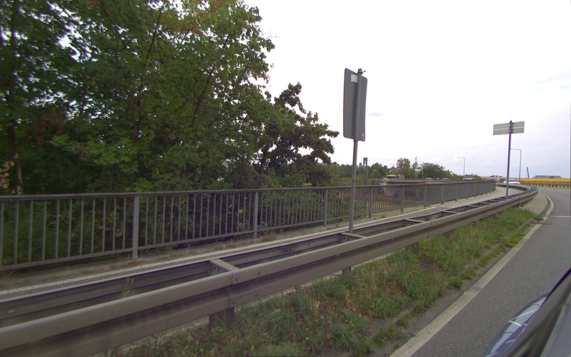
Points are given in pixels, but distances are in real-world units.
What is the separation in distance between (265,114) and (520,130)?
1034 cm

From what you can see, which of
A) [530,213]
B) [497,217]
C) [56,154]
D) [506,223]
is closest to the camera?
[56,154]

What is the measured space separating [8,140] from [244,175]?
235 inches

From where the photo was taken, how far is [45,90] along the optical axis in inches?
285

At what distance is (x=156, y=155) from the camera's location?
6.47 meters

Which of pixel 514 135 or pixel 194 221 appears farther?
pixel 514 135

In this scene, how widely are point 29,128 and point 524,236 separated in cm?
1221

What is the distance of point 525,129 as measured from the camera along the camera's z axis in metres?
10.9

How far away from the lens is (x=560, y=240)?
7026 mm

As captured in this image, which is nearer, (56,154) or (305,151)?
(56,154)

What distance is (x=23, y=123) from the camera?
25.1ft

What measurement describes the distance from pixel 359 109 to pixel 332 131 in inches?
286

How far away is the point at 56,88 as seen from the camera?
718 cm

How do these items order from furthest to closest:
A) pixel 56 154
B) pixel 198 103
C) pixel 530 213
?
pixel 530 213 → pixel 56 154 → pixel 198 103

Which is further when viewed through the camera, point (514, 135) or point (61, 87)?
point (514, 135)

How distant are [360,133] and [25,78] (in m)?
8.51

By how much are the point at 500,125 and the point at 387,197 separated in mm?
5860

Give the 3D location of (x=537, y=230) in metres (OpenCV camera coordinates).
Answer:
(7.10, 1.49, 8.21)

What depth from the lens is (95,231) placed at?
37.4ft

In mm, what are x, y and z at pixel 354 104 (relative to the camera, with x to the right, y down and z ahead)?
(1024, -953, 4123)

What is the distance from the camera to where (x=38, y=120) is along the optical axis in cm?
663

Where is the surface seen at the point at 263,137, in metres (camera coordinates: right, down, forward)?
(-0.67, -1.30, 10.63)

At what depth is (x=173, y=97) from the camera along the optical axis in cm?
620
